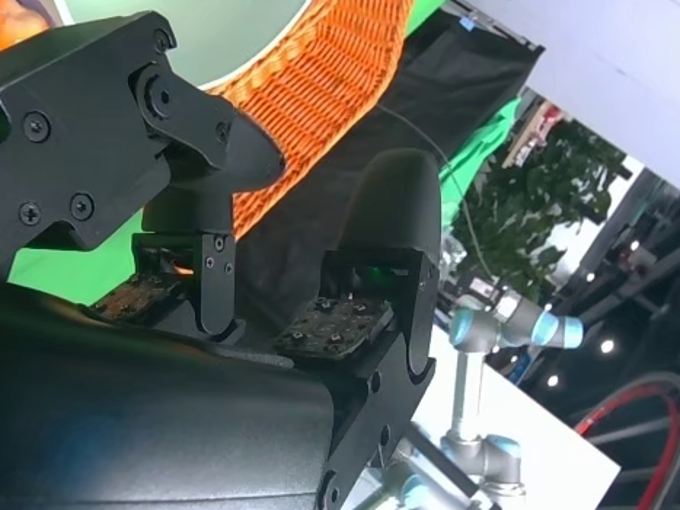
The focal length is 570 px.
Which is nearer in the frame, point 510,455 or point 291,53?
point 291,53

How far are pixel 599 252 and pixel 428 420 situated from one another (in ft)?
14.426

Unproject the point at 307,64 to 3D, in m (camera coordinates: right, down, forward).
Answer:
(-0.031, -0.183, 0.544)

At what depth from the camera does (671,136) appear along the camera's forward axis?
250.8 centimetres

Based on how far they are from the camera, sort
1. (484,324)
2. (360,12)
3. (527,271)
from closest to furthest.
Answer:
1. (360,12)
2. (484,324)
3. (527,271)

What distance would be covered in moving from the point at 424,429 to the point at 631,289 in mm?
4407

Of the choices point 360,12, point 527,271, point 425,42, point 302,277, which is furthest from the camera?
point 527,271

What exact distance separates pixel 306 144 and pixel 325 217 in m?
0.531

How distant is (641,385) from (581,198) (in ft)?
5.285

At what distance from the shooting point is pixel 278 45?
51.0cm

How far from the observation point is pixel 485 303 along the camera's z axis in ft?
4.176

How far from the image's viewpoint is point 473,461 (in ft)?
5.319

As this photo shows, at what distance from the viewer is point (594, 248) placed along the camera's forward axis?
562.7 centimetres

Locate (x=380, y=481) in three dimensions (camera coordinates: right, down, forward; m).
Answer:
(0.104, 0.577, 1.437)

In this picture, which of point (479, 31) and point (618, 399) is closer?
point (479, 31)

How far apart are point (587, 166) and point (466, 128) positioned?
3.870m

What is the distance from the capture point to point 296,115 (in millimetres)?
526

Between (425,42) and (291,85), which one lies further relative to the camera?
(425,42)

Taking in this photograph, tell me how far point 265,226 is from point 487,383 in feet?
3.874

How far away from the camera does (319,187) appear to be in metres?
1.074

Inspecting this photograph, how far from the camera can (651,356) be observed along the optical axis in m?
4.896

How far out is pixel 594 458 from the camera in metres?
1.866

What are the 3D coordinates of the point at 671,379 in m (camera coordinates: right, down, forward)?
(2.584, 0.969, 4.371)
